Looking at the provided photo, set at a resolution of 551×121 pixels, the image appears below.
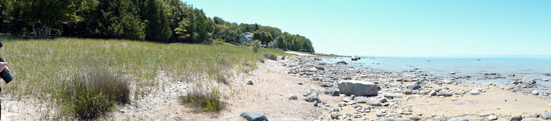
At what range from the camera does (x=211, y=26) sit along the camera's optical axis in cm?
6597

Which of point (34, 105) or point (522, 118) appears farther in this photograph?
point (522, 118)

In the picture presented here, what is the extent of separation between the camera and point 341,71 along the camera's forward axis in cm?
2105

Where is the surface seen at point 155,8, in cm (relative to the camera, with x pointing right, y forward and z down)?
(-1760, 4104, -758)

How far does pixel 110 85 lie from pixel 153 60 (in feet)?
18.3

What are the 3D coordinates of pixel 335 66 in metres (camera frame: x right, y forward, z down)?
(5.91, 28.43, 0.61)

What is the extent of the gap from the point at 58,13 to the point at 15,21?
6.75 m

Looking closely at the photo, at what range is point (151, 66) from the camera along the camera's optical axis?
9233 millimetres

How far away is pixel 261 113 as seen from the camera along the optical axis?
6.68 metres

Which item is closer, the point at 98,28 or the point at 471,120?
the point at 471,120

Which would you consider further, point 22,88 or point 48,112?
point 22,88

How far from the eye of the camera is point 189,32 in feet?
165

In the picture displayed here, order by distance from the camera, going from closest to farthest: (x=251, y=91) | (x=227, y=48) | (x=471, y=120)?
1. (x=471, y=120)
2. (x=251, y=91)
3. (x=227, y=48)

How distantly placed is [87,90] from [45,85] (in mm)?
1353

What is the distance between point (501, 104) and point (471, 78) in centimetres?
1029

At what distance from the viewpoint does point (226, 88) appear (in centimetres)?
831

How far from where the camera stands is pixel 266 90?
30.9ft

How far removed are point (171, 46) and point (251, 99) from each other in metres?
19.1

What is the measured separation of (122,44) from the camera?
21190 mm

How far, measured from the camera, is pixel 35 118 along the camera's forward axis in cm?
450

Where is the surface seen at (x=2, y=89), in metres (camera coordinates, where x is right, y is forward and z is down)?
(-5.38, 5.38, 0.56)

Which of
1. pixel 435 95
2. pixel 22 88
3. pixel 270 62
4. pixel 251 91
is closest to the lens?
pixel 22 88

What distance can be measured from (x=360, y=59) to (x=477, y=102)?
5375cm
